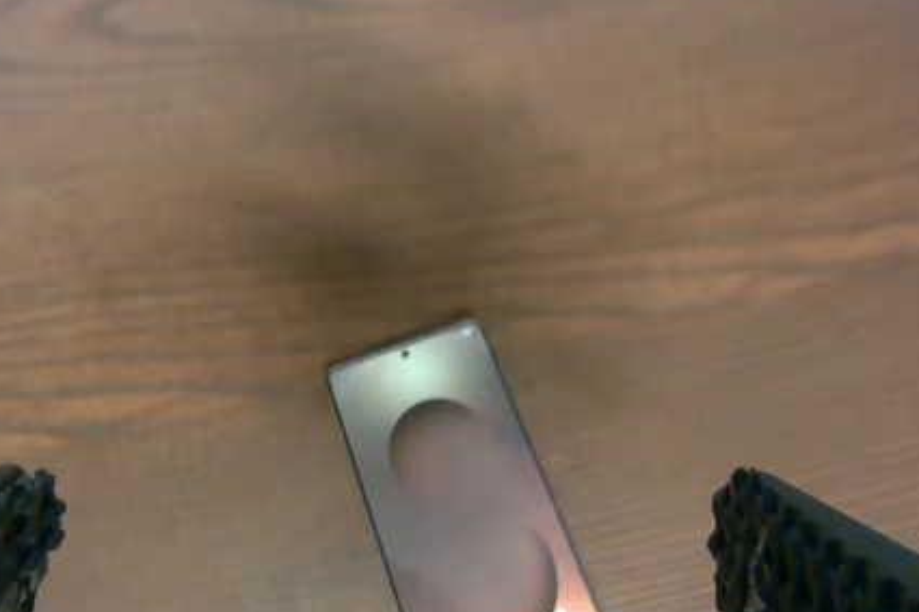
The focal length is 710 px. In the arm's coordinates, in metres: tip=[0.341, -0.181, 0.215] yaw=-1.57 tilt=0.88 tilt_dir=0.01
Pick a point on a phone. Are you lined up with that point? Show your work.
Phone: at (494, 595)
Going straight down, the gripper lands at: (387, 559)
Offset right in the image ≈ 0.043 m
Offset up in the image ≈ -0.014 m
Image right, in the arm's axes = (cos(yaw), sin(yaw)) = (cos(-1.57), sin(-1.57)) = (0.001, -1.000)
Image up, in the arm's axes = (-sin(yaw), cos(yaw)) = (1.000, 0.001)
Move = offset right · image right + offset up · image up = 0.043 · (0.001, -1.000) + (-0.014) · (1.000, 0.001) = (-0.014, -0.043) m
Goal = tip + move = (0.341, -0.181) + (-0.014, -0.043) = (0.327, -0.224) m
Length of the move = √((-0.014)² + (-0.043)²) = 0.045 m
Lined up (within 0.02 m)? 0.045 ≥ 0.02, so no
